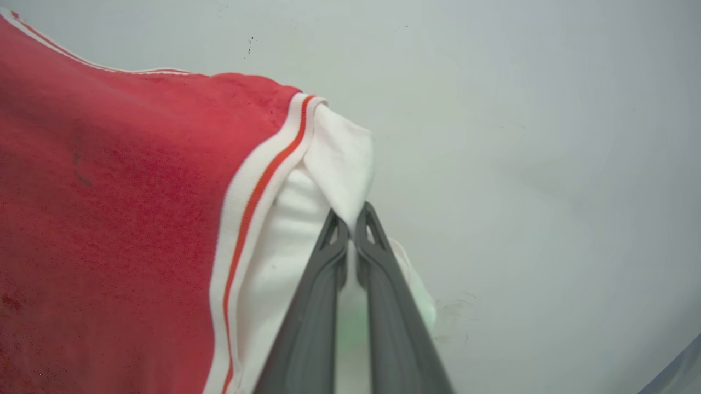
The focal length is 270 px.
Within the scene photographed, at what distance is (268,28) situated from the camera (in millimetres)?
541

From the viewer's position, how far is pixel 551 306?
0.620m

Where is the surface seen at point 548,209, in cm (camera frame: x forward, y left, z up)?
(56.6, -42.9, -3.1)

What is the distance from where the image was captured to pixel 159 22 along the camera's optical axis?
0.561 meters

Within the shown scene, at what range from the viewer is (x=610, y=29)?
1.266ft

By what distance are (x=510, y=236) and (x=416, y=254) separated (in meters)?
0.210

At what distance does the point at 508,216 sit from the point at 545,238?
0.326 feet

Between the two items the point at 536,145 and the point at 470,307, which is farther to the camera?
the point at 470,307

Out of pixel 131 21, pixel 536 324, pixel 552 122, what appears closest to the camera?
pixel 552 122

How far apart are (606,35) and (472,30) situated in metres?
0.207

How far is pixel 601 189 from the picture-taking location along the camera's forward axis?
0.543 m

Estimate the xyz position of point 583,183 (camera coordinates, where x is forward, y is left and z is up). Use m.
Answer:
(0.544, -0.490, 0.025)

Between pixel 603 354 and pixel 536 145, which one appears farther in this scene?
pixel 603 354

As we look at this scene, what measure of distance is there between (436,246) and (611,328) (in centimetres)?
48.4

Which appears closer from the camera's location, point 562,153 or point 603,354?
point 562,153

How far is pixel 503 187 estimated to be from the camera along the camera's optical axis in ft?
1.857

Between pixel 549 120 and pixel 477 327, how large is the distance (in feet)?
1.648

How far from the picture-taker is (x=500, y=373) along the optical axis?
67.8 centimetres

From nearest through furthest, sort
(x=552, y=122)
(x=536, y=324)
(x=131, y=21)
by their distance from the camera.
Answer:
(x=552, y=122)
(x=131, y=21)
(x=536, y=324)

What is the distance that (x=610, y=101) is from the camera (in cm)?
41.8

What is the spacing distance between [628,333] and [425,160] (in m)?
0.670

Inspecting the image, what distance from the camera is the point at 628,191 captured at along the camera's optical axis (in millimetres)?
536

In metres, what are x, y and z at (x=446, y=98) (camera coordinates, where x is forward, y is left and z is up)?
(0.535, -0.195, 0.194)
